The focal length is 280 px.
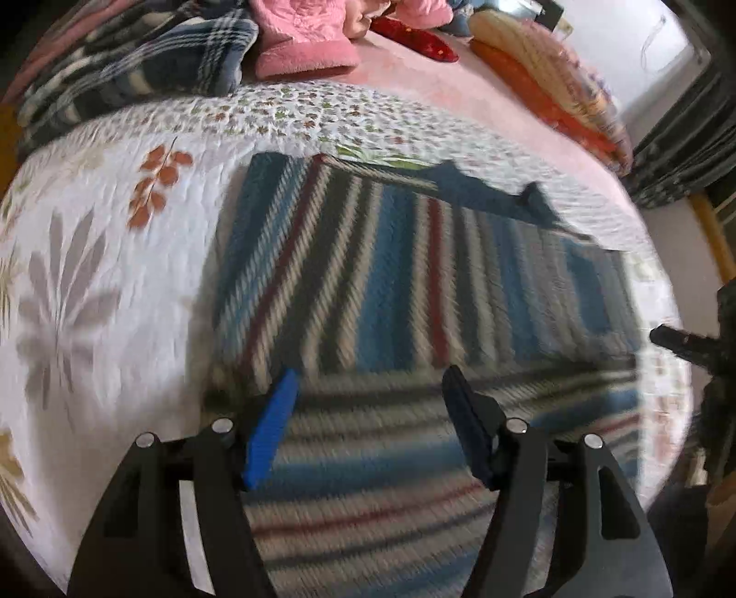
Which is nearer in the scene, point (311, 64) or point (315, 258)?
point (315, 258)

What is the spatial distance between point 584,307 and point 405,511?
27.8cm

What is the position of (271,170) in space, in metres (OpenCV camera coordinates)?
(-0.076, -0.101, 0.190)

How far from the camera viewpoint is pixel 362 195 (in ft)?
0.708

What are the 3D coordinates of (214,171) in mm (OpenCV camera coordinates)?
(-132, -111, 194)

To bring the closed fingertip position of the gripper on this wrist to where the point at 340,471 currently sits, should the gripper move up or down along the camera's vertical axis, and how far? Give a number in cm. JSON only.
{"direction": "down", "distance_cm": 6.2}

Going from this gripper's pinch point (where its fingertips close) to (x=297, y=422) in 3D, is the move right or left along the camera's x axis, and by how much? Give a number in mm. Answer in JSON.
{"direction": "left", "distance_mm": 40}

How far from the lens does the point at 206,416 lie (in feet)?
0.429

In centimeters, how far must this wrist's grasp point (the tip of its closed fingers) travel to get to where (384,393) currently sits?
4.0

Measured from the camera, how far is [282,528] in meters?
0.116

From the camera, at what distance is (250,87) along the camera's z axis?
24.9 cm

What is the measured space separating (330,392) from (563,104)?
856 millimetres

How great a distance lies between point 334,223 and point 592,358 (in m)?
0.299

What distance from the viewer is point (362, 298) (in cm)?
18.4

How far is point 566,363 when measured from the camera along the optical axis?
219mm

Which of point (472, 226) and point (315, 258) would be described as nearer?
point (315, 258)

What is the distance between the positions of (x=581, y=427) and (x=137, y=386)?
0.368 metres

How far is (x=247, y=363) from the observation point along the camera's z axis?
144 mm

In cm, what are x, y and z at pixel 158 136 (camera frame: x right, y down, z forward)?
(-21.6, -16.9, 18.7)

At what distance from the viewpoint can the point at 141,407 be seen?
0.120 m

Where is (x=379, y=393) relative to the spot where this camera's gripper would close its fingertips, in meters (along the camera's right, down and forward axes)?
(0.006, 0.020, 0.033)

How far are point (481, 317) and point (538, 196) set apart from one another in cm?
19.9

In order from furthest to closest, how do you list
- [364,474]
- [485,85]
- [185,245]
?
1. [485,85]
2. [185,245]
3. [364,474]

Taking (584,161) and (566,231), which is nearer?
(566,231)

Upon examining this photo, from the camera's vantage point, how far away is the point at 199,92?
0.217 m

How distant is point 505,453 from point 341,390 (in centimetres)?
10.8

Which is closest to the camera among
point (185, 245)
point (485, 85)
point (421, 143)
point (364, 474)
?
point (364, 474)
